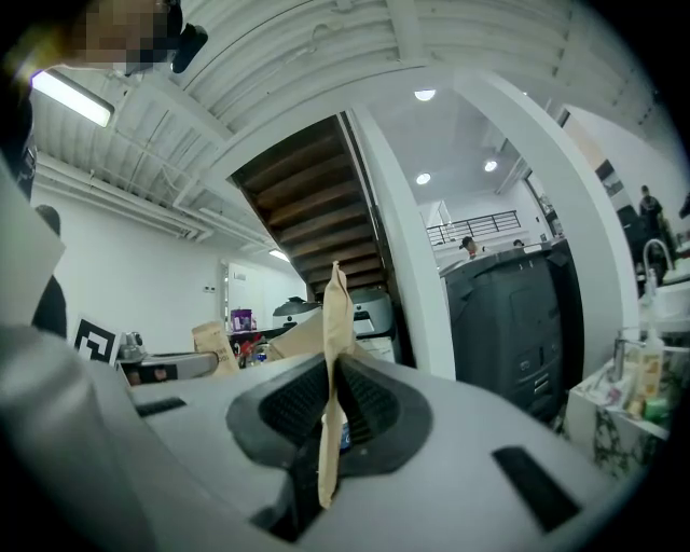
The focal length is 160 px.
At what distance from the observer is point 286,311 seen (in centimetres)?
156.2

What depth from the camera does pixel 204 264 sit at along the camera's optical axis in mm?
2177

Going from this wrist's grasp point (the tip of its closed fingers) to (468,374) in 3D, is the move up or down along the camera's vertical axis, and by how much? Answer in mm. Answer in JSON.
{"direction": "down", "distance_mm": 400}

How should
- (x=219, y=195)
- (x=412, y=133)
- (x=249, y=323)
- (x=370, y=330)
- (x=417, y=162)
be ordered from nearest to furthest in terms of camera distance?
1. (x=249, y=323)
2. (x=370, y=330)
3. (x=219, y=195)
4. (x=412, y=133)
5. (x=417, y=162)

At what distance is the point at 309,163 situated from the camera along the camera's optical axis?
142.7cm

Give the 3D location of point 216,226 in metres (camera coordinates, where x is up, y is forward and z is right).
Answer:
(0.715, 2.019, -1.790)

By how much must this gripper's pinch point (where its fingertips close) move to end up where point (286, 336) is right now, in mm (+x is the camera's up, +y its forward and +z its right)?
(-152, 404, -165)

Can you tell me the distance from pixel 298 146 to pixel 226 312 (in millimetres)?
2588

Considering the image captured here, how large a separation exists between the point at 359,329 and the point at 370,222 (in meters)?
1.145

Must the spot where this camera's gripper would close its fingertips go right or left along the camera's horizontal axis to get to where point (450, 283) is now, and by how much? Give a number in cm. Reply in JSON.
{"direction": "right", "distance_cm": 57.8}

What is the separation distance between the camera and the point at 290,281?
405.3 cm

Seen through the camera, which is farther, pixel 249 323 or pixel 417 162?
pixel 417 162

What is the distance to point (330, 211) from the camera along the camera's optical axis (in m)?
1.815

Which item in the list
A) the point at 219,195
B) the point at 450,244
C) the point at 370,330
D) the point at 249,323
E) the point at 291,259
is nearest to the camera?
the point at 249,323

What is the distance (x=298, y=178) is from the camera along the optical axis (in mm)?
1517

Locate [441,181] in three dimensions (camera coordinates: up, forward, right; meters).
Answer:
(3.328, 4.735, 3.662)

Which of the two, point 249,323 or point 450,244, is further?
point 450,244

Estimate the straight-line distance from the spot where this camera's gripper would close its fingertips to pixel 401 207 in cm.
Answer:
71.7

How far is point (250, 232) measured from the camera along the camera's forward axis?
2.305 meters

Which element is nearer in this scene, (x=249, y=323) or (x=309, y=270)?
(x=249, y=323)

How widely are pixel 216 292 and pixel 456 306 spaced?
302.6 cm

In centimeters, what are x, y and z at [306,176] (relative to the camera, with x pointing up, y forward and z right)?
(100.6, 148.7, -31.7)

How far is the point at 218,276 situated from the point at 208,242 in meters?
0.605

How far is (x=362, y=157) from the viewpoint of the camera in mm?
1623

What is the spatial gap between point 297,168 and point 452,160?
5328 mm

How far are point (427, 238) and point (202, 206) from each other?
2.663 m

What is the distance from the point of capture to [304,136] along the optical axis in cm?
126.4
